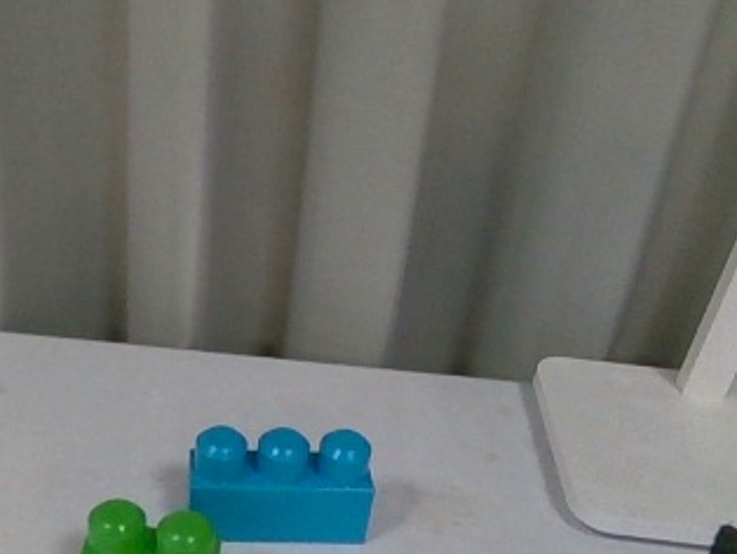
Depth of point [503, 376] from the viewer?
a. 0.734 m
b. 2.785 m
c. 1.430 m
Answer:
a
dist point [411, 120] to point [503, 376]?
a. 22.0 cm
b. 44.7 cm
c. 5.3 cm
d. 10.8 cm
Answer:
a
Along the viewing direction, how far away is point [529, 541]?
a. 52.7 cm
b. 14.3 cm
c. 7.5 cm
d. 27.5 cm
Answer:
a
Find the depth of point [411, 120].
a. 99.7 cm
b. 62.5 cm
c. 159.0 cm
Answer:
b
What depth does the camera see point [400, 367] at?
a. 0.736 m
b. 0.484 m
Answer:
a
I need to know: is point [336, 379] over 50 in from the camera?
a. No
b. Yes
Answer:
a
